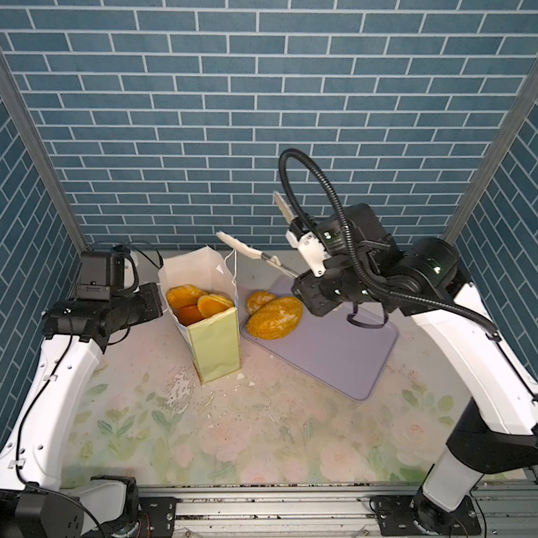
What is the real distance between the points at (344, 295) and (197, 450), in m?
0.54
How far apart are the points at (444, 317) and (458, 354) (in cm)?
5.8
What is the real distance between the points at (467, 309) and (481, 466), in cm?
23.8
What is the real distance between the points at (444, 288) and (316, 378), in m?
0.59
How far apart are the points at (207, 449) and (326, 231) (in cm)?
61.1
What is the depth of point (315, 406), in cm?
91.2
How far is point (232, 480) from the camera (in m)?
0.80
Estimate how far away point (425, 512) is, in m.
0.66
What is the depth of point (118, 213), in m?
1.17
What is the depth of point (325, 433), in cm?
86.8
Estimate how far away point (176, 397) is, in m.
0.93
